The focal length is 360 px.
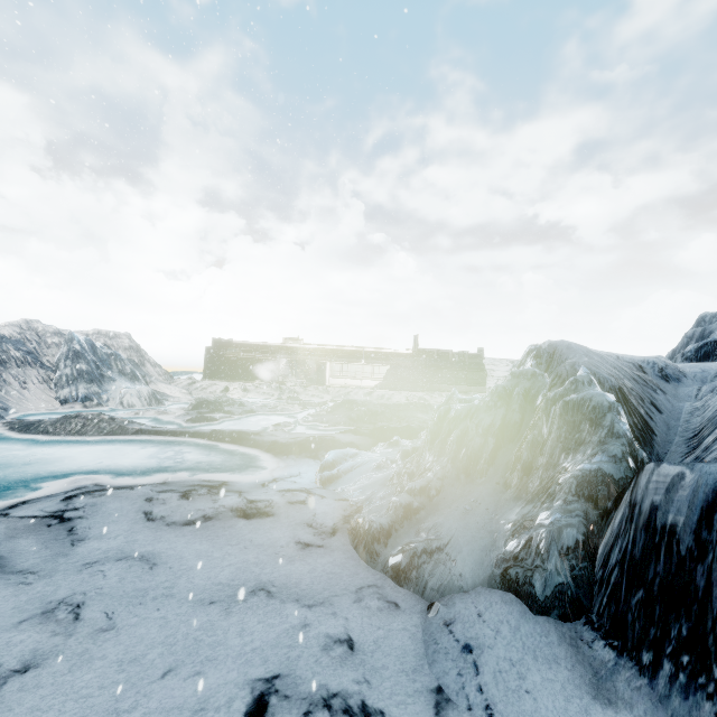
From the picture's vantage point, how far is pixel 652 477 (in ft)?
15.3

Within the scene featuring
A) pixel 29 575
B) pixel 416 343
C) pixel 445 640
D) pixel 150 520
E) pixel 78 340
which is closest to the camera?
pixel 445 640

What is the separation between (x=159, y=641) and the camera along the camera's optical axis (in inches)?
205

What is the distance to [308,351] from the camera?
43156 millimetres

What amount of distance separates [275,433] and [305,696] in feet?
49.1

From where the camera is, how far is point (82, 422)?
58.1ft

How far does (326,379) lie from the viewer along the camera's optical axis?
1620 inches

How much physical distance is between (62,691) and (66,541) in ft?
14.6

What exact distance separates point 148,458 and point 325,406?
18.1 meters

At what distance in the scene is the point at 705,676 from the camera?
3.75 meters

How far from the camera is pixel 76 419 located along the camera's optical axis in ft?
58.4

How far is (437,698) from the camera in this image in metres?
4.52

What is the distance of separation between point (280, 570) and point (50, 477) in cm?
1027

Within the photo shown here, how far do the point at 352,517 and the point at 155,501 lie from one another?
212 inches

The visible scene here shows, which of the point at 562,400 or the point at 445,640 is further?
the point at 562,400

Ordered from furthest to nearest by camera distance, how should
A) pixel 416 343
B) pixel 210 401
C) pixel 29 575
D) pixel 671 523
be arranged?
1. pixel 416 343
2. pixel 210 401
3. pixel 29 575
4. pixel 671 523

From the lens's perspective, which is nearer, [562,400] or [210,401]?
[562,400]

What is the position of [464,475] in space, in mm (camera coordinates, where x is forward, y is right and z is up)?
(8195, 2420, -2676)

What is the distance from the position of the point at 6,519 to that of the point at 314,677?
867 centimetres

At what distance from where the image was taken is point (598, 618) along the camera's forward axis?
16.0 ft

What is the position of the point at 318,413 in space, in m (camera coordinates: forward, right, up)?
(26.12, -2.90, -4.04)

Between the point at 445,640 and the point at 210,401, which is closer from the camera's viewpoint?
the point at 445,640

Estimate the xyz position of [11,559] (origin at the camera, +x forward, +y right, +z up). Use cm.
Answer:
(705, -682, -396)
